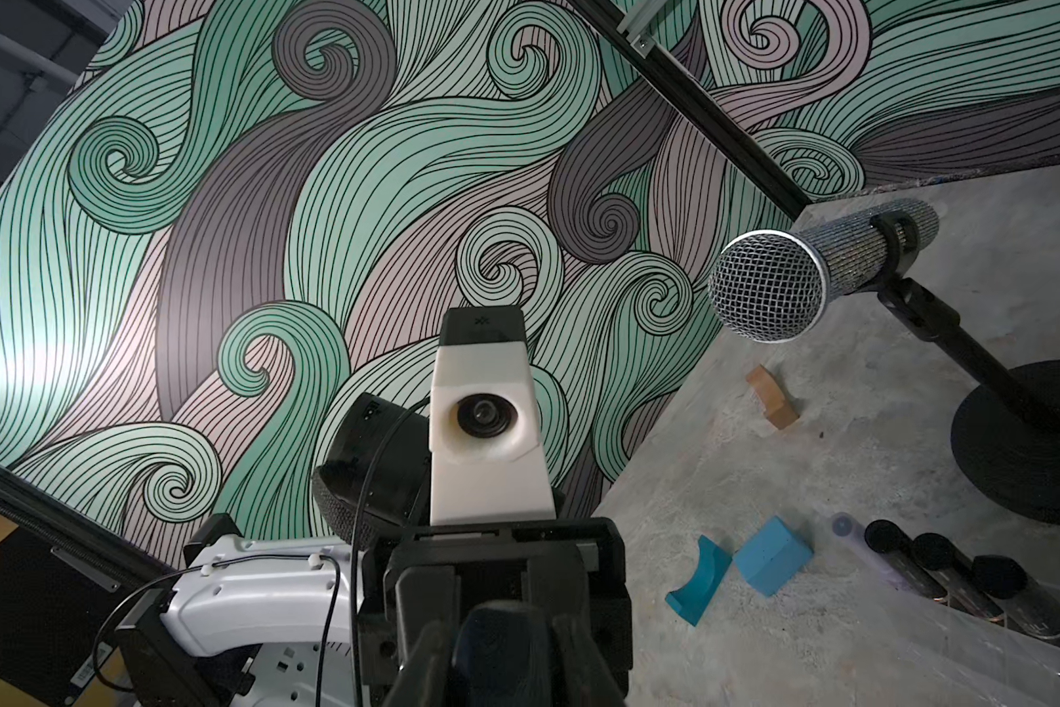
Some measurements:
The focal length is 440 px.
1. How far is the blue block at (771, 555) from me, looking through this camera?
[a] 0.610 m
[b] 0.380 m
b
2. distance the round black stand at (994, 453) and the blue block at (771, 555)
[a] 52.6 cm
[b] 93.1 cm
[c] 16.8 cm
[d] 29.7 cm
c
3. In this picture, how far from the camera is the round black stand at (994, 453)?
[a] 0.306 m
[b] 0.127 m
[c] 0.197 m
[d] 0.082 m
a
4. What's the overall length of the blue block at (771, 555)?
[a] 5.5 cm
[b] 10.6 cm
a
